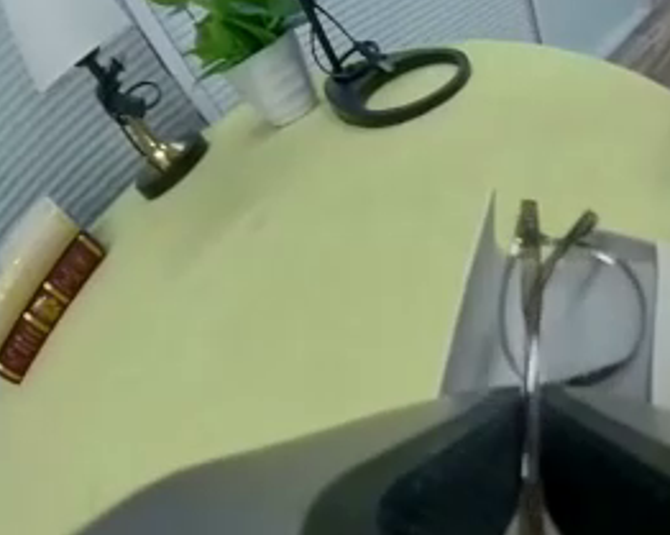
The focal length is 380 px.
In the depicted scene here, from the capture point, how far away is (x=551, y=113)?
25.2 cm

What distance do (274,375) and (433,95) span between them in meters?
0.276

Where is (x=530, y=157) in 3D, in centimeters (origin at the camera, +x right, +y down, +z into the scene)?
(13.1, -7.6, 23.5)

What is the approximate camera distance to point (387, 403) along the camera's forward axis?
0.196 m

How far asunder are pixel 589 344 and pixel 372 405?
11.1 centimetres

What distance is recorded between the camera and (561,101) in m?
0.254

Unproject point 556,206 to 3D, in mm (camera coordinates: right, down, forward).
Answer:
(128, -34, 200)

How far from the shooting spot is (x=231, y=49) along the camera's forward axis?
427mm

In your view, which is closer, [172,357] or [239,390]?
[239,390]

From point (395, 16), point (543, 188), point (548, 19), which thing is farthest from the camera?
point (548, 19)

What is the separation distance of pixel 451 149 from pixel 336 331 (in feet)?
0.539

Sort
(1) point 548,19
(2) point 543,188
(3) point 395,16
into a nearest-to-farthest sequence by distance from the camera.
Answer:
(2) point 543,188 < (3) point 395,16 < (1) point 548,19

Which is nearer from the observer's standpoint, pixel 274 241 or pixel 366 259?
pixel 366 259

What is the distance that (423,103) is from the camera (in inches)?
13.55

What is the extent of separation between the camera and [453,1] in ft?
3.073

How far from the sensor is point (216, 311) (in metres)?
0.331

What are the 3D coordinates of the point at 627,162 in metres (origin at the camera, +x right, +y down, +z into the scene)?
(0.176, -0.063, 0.184)

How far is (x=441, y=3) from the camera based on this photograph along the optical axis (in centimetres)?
92.6

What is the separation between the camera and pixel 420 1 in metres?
0.901

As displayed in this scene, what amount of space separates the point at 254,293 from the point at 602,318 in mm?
245

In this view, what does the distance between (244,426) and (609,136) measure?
30.1 centimetres

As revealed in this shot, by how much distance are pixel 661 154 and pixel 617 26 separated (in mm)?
1841

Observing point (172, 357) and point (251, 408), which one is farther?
point (172, 357)
